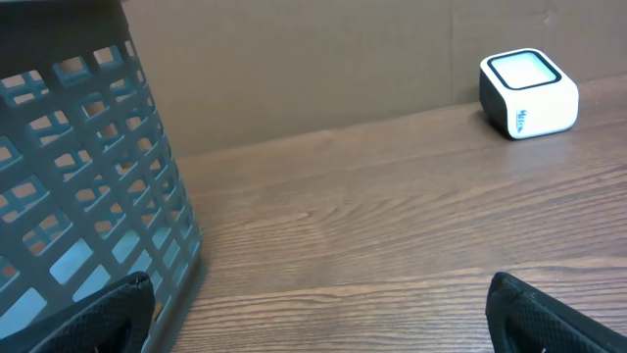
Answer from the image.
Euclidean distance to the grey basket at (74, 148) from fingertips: 19.3 cm
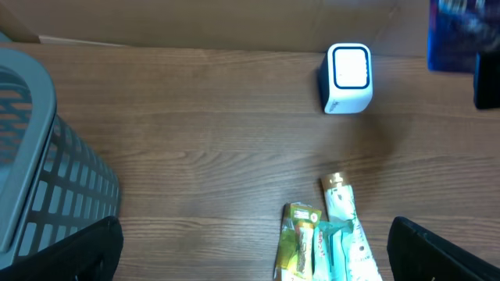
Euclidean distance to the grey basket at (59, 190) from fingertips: 25.6 cm
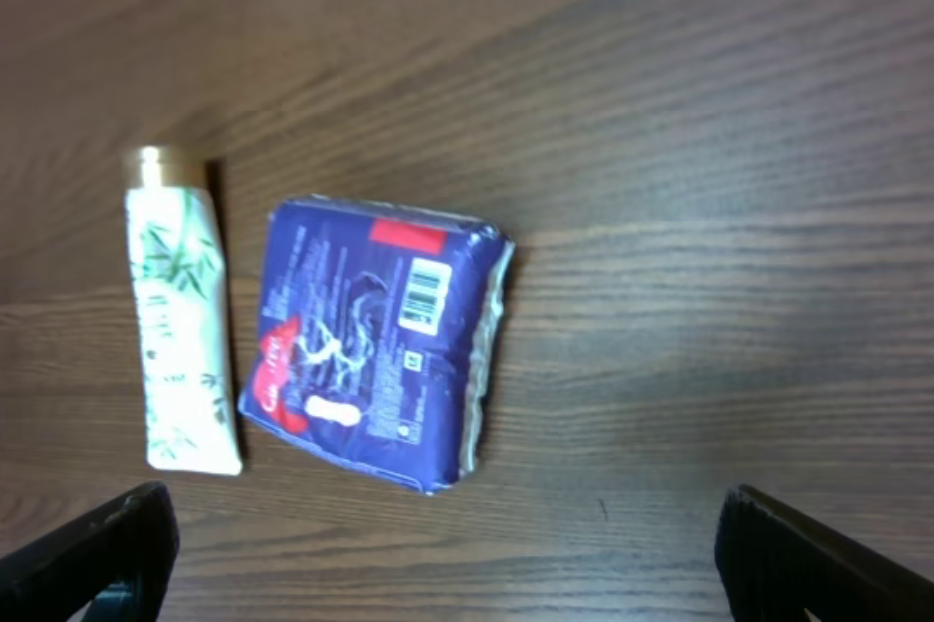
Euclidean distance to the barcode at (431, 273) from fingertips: 17.3 cm
